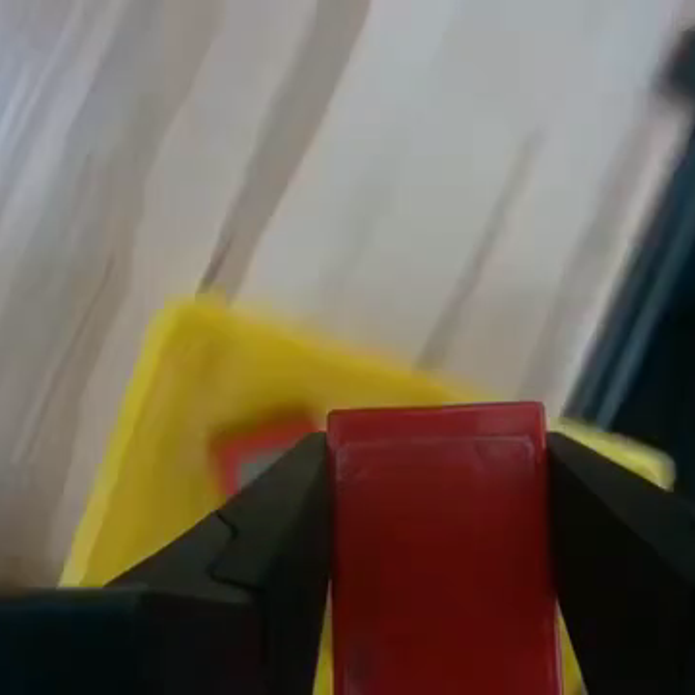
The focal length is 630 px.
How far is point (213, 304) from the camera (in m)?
0.204
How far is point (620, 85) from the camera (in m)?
0.245
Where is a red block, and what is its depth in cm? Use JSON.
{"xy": [437, 531], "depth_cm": 9.2}
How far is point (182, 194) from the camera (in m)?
0.198
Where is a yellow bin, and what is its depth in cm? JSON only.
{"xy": [180, 417], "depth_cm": 20.3}
